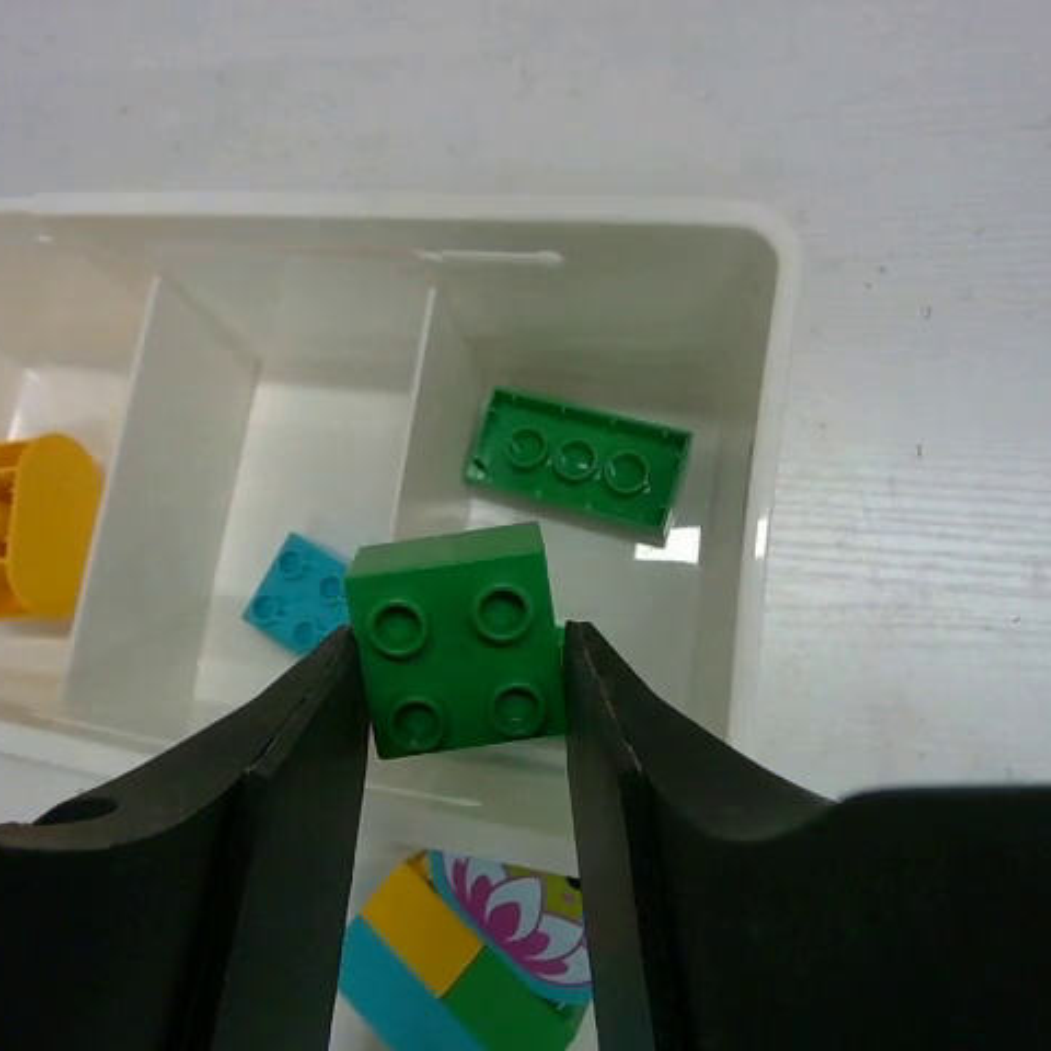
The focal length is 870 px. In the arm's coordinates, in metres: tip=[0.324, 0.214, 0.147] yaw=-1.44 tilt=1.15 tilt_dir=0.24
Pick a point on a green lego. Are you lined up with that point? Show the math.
Green lego: at (454, 636)
Going straight down, the gripper lands at: (468, 643)
Error right in the picture ~ 0.002 m
Error up in the picture ~ -0.001 m
Picture right, in the arm's axes = (cos(yaw), sin(yaw)) = (cos(-1.44), sin(-1.44)) = (0.130, -0.991)
Picture up, in the arm's axes = (-sin(yaw), cos(yaw)) = (0.991, 0.130)
Move = error right * picture right + error up * picture up = 0.002 * (0.130, -0.991) + (-0.001) * (0.991, 0.130) = (-0.001, -0.002) m
Goal = tip + move = (0.324, 0.214) + (-0.001, -0.002) = (0.323, 0.212) m
Distance to move = sqrt((-0.001)**2 + (-0.002)**2) = 0.002 m
Lined up (within 0.02 m)? 0.002 < 0.02, so yes
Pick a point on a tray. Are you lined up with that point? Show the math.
Tray: at (741, 574)
Going straight down, the gripper lands at: (468, 643)
Error right in the picture ~ 0.047 m
Error up in the picture ~ 0.016 m
Picture right, in the arm's axes = (cos(yaw), sin(yaw)) = (cos(-1.44), sin(-1.44)) = (0.130, -0.991)
Picture up, in the arm's axes = (-sin(yaw), cos(yaw)) = (0.991, 0.130)
Move = error right * picture right + error up * picture up = 0.047 * (0.130, -0.991) + 0.016 * (0.991, 0.130) = (0.022, -0.044) m
Goal = tip + move = (0.324, 0.214) + (0.022, -0.044) = (0.346, 0.170) m
Distance to move = sqrt(0.022**2 + (-0.044)**2) = 0.049 m
Lined up (within 0.02 m)? 0.049 >= 0.02, so no
